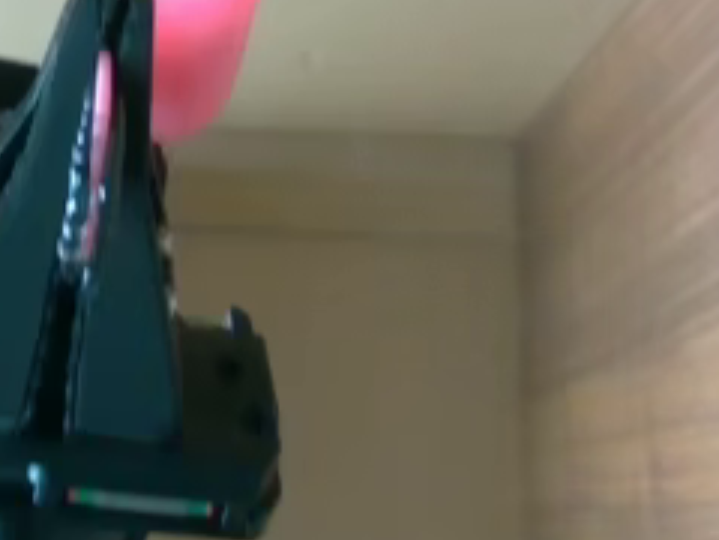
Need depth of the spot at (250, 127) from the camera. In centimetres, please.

100.6cm

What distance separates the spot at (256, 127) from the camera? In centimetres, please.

100.7cm

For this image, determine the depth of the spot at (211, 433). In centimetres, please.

18.9cm

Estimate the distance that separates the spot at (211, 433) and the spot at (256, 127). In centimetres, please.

84.1cm

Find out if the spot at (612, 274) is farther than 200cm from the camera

no

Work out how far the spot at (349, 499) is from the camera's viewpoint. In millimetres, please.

975mm

